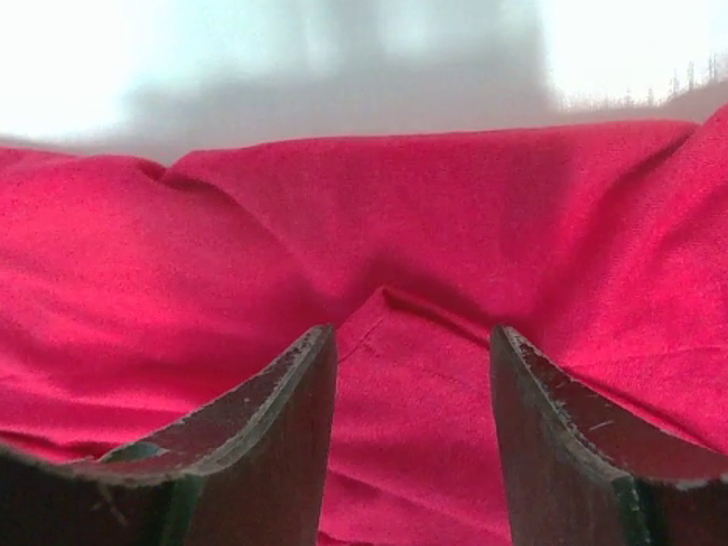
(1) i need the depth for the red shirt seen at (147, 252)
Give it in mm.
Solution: about 200 millimeters
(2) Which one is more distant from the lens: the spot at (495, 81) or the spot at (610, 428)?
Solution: the spot at (495, 81)
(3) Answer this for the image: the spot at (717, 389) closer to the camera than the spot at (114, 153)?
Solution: yep
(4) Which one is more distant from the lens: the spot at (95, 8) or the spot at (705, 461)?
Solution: the spot at (95, 8)
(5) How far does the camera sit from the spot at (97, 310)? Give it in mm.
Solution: about 218 millimeters
